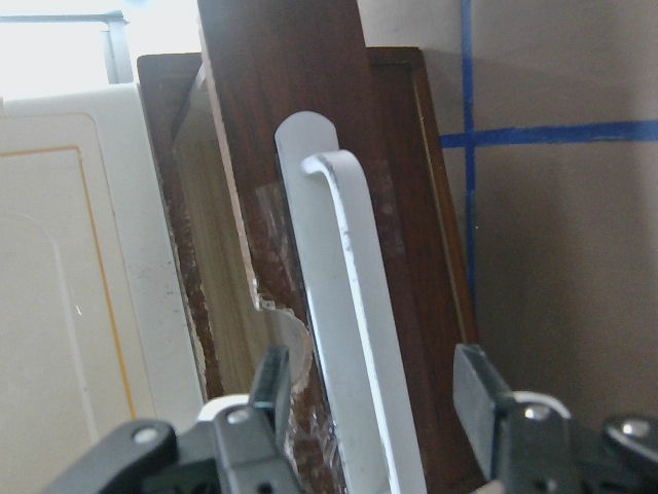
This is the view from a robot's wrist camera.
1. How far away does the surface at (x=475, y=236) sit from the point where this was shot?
That's 35 centimetres.
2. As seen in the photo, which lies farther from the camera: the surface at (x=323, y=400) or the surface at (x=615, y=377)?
I think the surface at (x=615, y=377).
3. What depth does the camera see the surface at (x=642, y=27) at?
22 centimetres or so.
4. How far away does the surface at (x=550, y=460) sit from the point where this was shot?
The surface at (x=550, y=460) sits about 8 centimetres away.
